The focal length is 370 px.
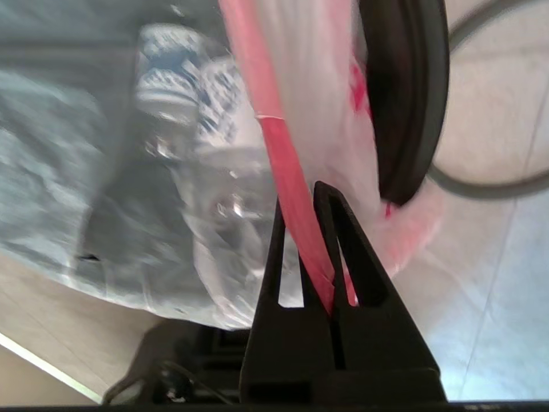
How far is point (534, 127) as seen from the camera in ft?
1.40

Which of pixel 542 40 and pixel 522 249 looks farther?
pixel 522 249

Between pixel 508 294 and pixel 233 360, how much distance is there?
0.49m

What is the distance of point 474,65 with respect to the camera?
1.275 ft

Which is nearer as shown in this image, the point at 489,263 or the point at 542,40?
the point at 542,40

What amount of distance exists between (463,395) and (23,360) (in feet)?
3.68

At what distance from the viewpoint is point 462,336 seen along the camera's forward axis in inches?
28.95

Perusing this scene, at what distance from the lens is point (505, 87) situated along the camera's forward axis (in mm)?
400

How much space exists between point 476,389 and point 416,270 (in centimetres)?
50.9

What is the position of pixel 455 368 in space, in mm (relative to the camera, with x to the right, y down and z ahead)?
(412, 370, 822)

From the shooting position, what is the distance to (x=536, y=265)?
58.2cm

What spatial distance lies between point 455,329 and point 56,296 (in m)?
0.81

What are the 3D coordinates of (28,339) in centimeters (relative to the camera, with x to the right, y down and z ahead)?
(-58.4, 31.6, 87.1)

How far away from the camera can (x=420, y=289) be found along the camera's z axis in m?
0.64

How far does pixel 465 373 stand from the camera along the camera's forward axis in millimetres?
834

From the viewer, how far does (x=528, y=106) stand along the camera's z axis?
41.1cm

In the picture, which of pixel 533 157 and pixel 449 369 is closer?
pixel 533 157
